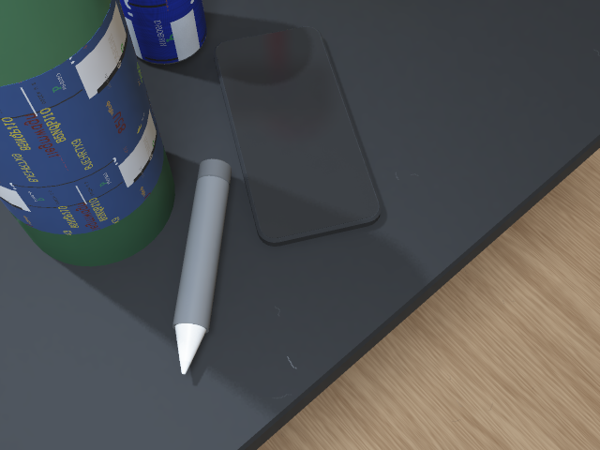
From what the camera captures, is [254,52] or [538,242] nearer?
[254,52]

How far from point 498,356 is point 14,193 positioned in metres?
0.90

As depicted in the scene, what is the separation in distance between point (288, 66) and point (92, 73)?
0.19 m

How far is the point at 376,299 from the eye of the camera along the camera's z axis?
369mm

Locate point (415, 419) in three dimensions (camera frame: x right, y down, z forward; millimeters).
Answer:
(173, 290, 1015)

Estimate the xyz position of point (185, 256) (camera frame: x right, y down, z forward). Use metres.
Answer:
(-0.062, 0.017, 0.364)

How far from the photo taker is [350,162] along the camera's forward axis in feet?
1.31

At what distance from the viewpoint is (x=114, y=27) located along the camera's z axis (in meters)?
0.26

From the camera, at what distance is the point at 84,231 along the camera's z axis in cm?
33.9

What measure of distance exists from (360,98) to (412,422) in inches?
27.72

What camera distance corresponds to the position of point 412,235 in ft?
1.27

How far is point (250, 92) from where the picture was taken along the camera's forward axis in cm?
42.2

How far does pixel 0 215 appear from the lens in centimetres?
39.1

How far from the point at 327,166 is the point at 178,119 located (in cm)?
10.0

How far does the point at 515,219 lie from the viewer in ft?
1.36

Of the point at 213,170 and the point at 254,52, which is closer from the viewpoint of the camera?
the point at 213,170

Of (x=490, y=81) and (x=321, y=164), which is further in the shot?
(x=490, y=81)
